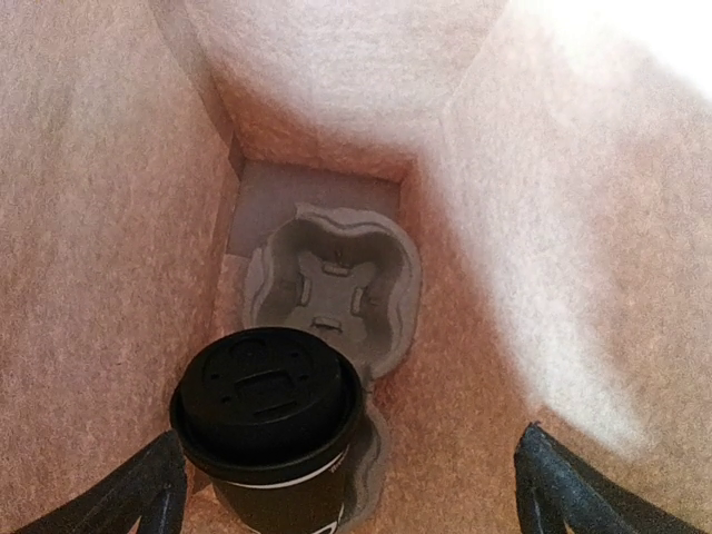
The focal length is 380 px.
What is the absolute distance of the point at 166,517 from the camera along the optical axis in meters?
0.08

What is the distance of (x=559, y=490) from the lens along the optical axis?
0.225ft

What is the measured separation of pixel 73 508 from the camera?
0.05 meters

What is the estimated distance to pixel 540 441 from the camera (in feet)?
0.27

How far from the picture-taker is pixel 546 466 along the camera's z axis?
7.6 cm

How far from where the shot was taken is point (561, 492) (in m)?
0.07

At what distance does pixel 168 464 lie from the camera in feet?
0.27

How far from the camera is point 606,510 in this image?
0.05m

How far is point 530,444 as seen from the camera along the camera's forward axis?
86 millimetres
